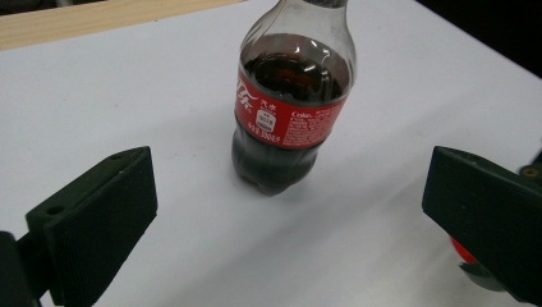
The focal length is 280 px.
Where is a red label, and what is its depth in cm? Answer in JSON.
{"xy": [292, 127], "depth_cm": 14.3}
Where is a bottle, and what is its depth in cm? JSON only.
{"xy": [298, 51], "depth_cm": 13.1}
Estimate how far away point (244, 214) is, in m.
0.197
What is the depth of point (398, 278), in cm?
18.8
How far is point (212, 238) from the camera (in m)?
0.184
